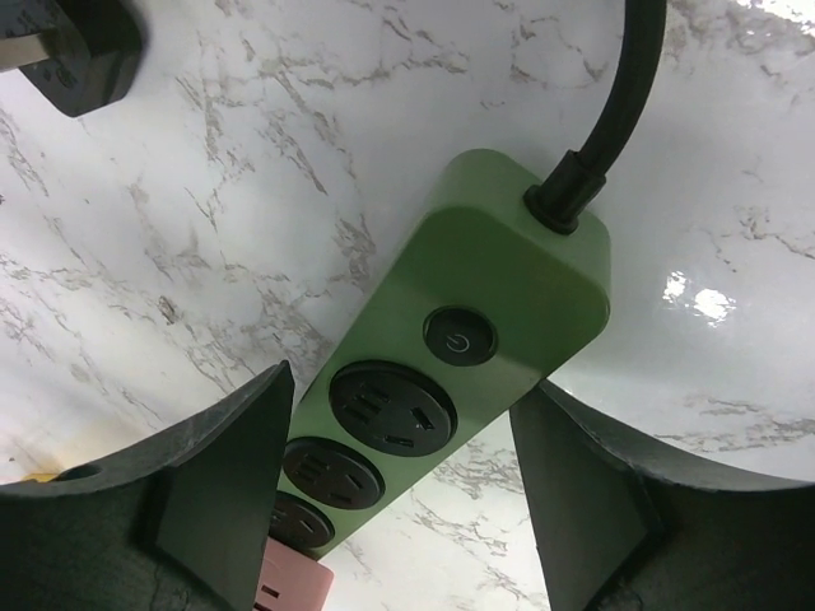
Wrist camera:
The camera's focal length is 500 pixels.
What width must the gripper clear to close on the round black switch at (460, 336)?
1.6 cm.
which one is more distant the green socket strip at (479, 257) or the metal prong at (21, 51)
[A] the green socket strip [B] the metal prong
B
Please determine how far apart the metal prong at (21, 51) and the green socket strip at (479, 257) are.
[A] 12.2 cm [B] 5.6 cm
A
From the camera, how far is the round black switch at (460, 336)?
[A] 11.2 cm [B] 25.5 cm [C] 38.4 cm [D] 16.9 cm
A
